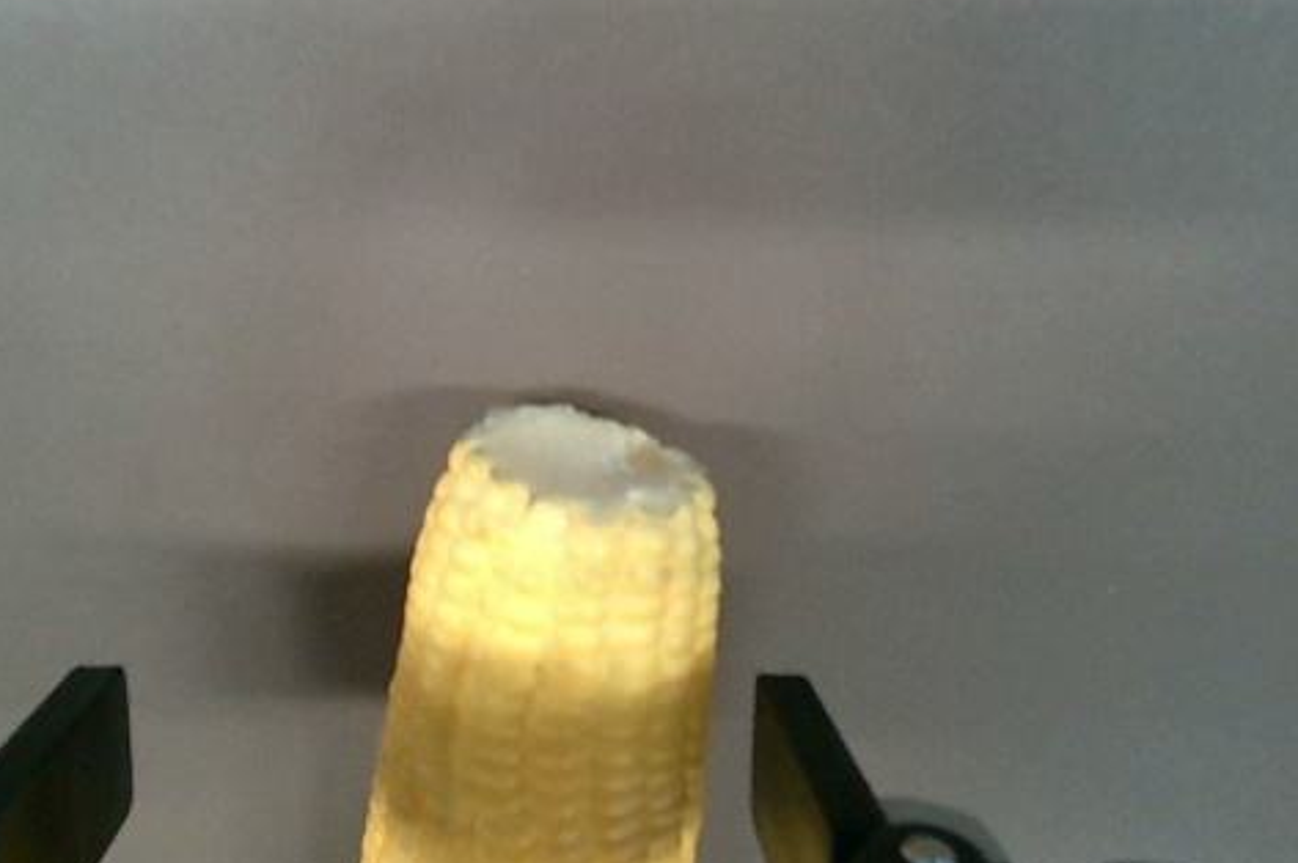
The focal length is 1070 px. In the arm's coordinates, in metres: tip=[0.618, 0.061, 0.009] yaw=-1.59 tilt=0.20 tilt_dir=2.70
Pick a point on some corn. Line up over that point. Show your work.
Corn: pixel (534, 809)
Going straight down, the gripper lands at: (451, 699)
Offset right in the image ≈ 0.014 m
Offset up in the image ≈ 0.005 m, after correcting for the viewing angle (in raw pixels, the point is below the landing spot)
Image right, in the arm's axes = (cos(yaw), sin(yaw)) = (cos(-1.59), sin(-1.59)) = (-0.019, -1.000)
Image up, in the arm's axes = (-sin(yaw), cos(yaw)) = (1.000, -0.019)
Move = offset right * image right + offset up * image up = 0.014 * (-0.019, -1.000) + 0.005 * (1.000, -0.019) = (0.005, -0.014) m
Goal = tip + move = (0.618, 0.061) + (0.005, -0.014) = (0.623, 0.047) m
Length of the move = sqrt(0.005^2 + (-0.014)^2) = 0.015 m
Already lined up (within 0.02 m)? 0.015 < 0.02, so yes
